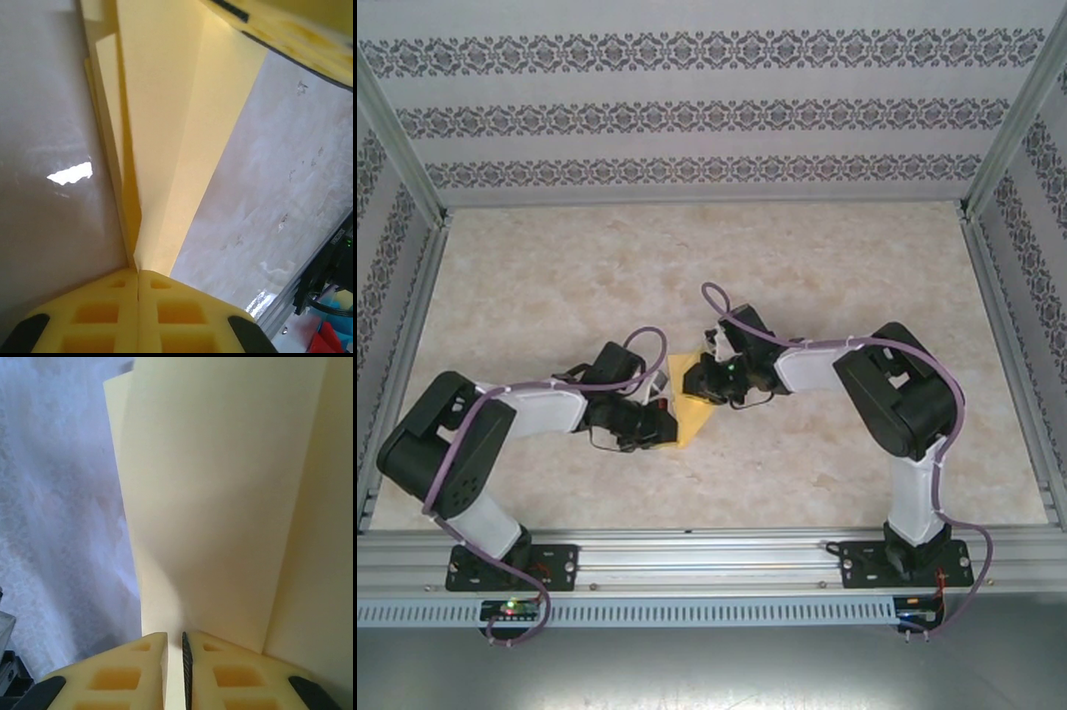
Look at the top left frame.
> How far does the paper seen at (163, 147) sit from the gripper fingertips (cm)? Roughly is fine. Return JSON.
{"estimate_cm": 5}
